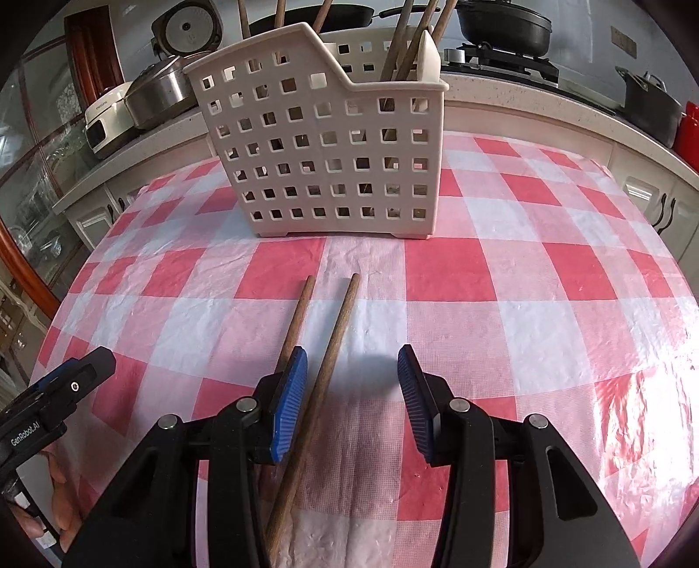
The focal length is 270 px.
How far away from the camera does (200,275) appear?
0.192m

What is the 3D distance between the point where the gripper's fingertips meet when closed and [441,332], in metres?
0.049

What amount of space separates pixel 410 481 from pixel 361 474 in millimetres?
21

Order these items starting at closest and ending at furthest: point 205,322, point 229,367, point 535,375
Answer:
1. point 535,375
2. point 229,367
3. point 205,322

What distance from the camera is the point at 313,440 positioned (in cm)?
10.8

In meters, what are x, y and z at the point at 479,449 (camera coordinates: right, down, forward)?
(0.034, 0.042, 0.056)

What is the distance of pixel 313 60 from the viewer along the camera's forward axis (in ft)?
0.320

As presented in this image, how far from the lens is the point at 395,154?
136 mm

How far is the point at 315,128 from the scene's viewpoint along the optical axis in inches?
5.13

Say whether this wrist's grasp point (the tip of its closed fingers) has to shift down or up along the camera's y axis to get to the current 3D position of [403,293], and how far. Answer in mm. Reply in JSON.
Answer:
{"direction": "up", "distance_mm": 34}

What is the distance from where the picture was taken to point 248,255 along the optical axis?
0.648 ft

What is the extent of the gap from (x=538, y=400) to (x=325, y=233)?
0.582ft

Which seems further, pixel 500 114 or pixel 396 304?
pixel 500 114

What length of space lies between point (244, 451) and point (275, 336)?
0.092 m

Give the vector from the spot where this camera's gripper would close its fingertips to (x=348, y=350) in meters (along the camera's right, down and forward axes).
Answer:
(-0.002, -0.005, 0.008)

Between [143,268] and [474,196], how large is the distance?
327 millimetres

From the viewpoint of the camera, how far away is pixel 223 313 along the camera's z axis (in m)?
0.163

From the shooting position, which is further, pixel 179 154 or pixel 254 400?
pixel 179 154

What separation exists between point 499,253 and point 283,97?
0.169 m

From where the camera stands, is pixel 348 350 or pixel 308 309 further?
pixel 308 309

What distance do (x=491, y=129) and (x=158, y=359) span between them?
1.552 feet

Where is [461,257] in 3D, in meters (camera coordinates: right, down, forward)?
(0.074, -0.021, 0.169)

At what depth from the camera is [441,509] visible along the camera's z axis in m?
0.081

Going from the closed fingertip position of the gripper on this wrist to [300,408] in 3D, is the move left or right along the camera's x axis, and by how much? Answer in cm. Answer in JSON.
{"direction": "left", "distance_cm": 2.5}

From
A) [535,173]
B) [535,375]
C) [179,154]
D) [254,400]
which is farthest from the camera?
[179,154]

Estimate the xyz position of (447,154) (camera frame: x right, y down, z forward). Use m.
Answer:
(0.114, -0.158, 0.276)

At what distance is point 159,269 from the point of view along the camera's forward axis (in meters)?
0.207
